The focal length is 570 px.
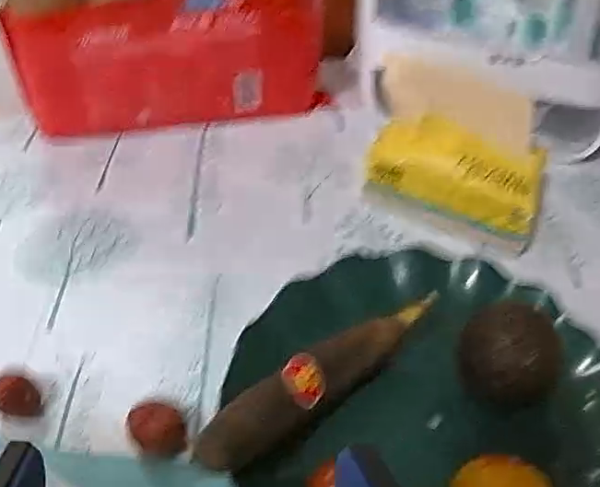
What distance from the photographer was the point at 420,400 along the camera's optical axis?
30.9 cm

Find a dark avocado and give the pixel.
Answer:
(507,352)

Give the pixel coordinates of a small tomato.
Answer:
[322, 486]

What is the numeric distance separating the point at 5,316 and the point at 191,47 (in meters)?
0.272

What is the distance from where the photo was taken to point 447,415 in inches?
11.89

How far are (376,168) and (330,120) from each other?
0.140 m

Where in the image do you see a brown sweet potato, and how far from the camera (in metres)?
(298, 391), 0.274 metres

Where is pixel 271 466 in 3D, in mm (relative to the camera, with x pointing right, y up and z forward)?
(-12, -110, 264)

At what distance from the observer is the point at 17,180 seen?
1.541 feet

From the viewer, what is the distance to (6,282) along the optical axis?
1.227ft

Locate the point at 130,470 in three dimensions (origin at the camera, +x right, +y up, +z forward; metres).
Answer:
(-0.089, -0.123, 0.275)

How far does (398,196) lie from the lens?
429 millimetres

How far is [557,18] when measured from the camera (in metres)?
0.438

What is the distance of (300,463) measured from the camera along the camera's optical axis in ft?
0.901

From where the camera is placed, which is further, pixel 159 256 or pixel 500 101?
pixel 500 101

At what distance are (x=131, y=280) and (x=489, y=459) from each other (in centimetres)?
26.2

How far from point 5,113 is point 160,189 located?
10.42 inches

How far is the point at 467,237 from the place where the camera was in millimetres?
420

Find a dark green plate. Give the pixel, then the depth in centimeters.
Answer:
(593, 405), 29.4 centimeters
